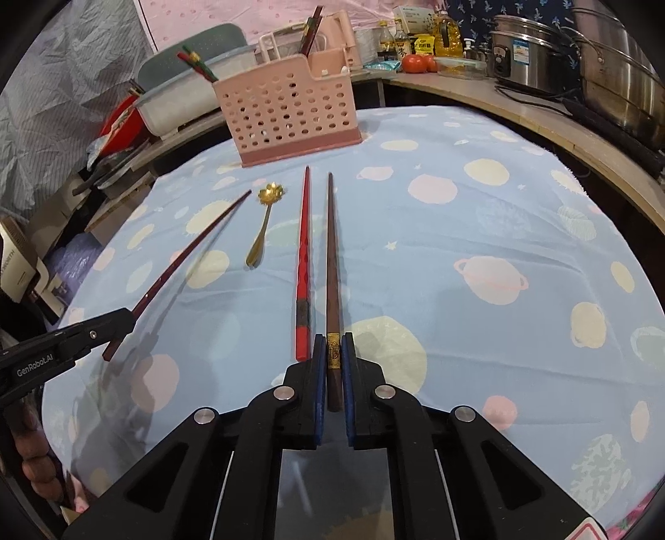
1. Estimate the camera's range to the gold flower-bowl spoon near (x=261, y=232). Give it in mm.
Around 221 mm.
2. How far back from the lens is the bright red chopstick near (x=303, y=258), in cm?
Estimated at 18.2 cm.
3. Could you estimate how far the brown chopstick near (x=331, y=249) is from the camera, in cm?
18.4 cm or so.
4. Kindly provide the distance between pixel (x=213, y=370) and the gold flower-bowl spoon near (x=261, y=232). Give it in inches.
They're about 5.0 in apart.
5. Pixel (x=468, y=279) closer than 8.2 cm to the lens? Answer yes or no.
No
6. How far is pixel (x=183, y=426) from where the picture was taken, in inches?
Its depth is about 2.2 in.
